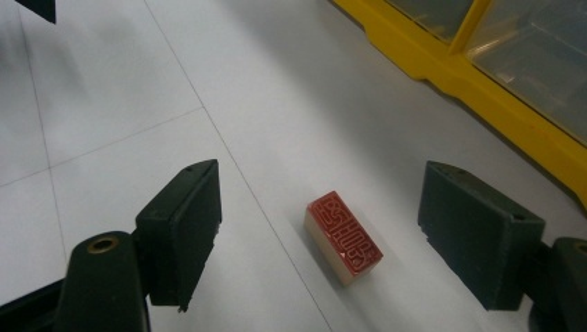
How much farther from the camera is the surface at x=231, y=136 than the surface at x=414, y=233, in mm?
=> 32 mm more distance.
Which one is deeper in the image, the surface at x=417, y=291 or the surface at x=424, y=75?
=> The surface at x=424, y=75, by depth.
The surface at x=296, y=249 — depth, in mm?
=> The camera is 144 mm from the surface at x=296, y=249.
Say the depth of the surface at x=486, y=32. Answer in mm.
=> Its depth is about 161 mm.
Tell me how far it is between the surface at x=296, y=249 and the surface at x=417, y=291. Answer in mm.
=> That's roughly 57 mm.
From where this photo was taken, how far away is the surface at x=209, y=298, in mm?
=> The depth is 133 mm.
